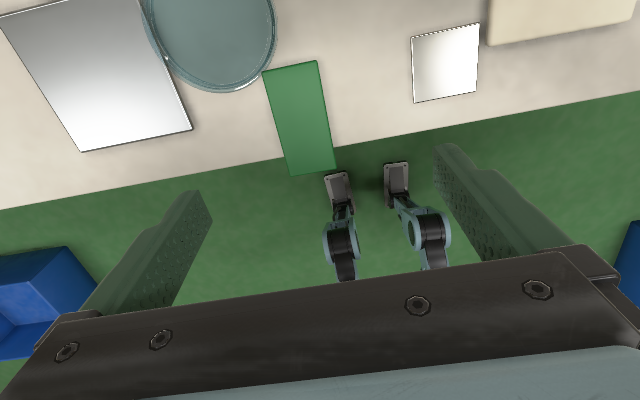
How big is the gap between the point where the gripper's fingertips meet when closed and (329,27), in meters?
0.171

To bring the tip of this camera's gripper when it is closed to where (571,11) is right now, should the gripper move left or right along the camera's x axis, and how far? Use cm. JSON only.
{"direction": "right", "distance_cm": 19.6}

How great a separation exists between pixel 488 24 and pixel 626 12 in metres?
0.103

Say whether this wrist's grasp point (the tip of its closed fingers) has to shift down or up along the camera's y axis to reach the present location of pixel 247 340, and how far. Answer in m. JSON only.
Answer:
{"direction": "down", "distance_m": 0.033}

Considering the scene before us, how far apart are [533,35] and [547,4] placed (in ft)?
0.070

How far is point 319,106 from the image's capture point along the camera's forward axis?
0.288 meters

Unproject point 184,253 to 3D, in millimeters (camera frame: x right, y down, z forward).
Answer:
(-56, 22, 130)

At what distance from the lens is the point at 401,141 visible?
1.154m

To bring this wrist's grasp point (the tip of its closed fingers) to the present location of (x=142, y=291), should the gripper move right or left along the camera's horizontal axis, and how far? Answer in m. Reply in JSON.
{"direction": "left", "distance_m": 0.056}

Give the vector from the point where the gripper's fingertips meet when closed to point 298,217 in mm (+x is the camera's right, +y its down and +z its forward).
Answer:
(-88, 81, 1179)

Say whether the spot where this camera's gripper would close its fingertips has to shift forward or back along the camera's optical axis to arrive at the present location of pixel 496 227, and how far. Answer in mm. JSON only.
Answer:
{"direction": "back", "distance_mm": 62}

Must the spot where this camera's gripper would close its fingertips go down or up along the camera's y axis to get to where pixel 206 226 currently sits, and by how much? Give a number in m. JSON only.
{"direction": "down", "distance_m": 0.020}

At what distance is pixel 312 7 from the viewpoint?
0.823 ft

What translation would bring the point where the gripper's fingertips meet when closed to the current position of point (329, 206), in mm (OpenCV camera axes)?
(42, 34, 1150)

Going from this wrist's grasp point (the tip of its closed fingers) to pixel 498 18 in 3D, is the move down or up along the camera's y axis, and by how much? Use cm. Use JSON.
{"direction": "up", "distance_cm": 13.5}

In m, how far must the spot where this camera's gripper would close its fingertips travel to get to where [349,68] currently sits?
0.165

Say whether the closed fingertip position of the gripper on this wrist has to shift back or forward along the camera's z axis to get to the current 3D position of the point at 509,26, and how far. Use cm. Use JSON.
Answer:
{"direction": "forward", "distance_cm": 9.6}

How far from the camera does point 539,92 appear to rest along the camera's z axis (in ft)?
0.936

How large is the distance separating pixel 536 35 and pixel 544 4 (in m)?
0.021

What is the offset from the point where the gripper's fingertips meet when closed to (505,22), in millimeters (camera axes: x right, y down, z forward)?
(148, -132, 95)
